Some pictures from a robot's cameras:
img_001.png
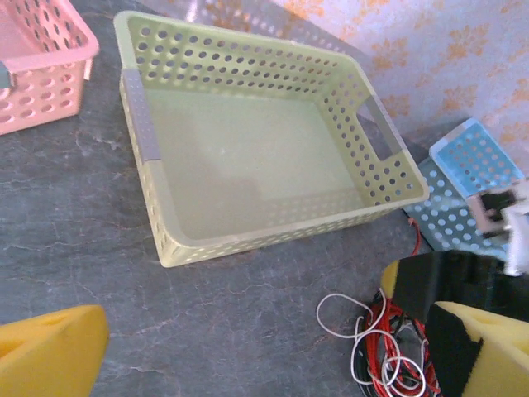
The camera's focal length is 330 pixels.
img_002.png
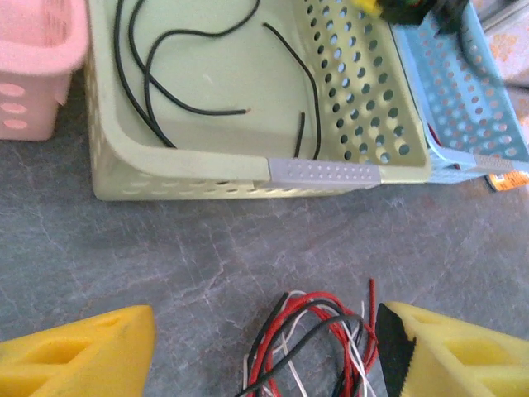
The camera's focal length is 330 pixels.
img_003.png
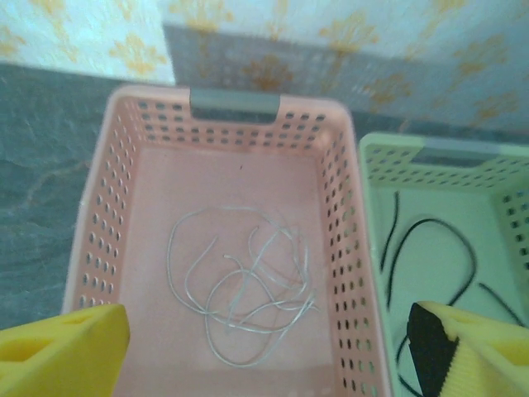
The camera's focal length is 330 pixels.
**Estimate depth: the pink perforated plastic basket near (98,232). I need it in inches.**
9.5

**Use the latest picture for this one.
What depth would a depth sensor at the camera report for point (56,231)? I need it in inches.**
11.8

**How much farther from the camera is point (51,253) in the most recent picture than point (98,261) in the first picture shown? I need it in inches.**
1.7

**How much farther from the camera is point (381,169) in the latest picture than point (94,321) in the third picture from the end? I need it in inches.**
9.3

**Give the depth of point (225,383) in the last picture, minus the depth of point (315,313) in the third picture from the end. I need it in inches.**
-1.8

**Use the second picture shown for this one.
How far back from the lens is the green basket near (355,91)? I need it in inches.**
10.4

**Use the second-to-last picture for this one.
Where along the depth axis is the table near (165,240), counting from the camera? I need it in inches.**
7.5

